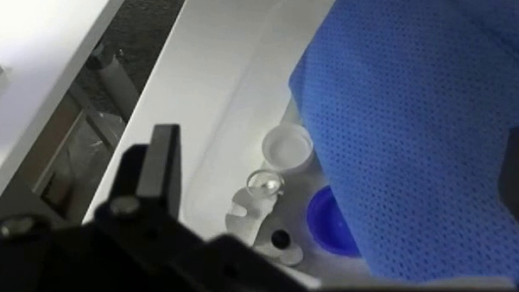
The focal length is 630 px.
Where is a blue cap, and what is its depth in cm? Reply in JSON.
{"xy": [329, 228], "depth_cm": 33.8}
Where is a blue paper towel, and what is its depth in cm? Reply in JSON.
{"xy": [444, 61], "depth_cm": 30.5}
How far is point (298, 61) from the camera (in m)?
0.40
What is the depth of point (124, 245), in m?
0.11
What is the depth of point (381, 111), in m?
0.32
